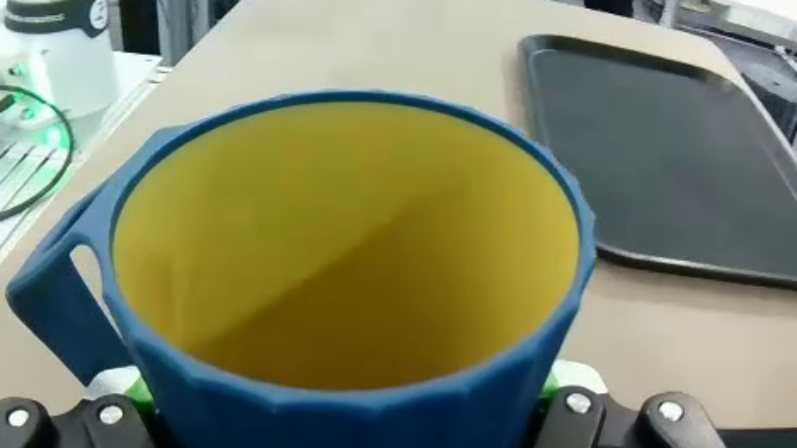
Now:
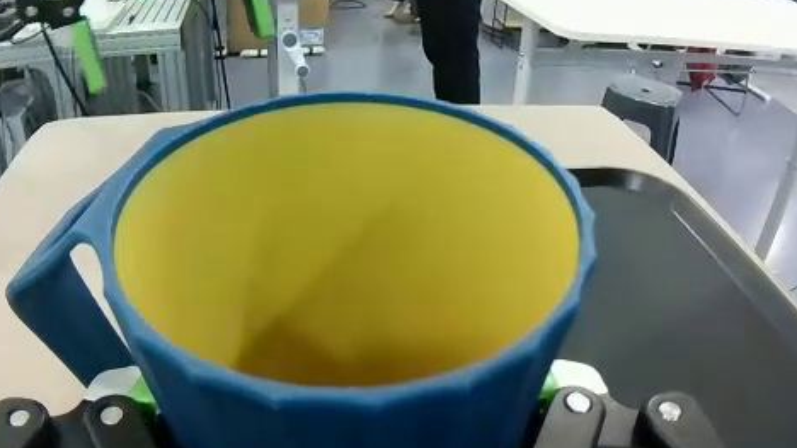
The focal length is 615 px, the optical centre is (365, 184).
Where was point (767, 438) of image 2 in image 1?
[763, 228]
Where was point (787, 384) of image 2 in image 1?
[789, 212]
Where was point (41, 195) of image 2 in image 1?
[290, 0]
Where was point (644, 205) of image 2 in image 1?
[720, 97]
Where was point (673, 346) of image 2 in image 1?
[713, 165]
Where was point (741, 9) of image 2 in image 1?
out of view
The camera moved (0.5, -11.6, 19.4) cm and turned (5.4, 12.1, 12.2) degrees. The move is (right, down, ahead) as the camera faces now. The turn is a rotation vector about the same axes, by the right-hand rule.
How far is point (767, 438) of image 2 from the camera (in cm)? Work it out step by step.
In image 1: (763, 228)
Lens distortion: too large to triangulate
Depth ≈ 25.5 cm
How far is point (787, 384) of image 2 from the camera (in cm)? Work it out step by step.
In image 1: (789, 212)
Lens distortion: too large to triangulate
Depth ≈ 28.7 cm
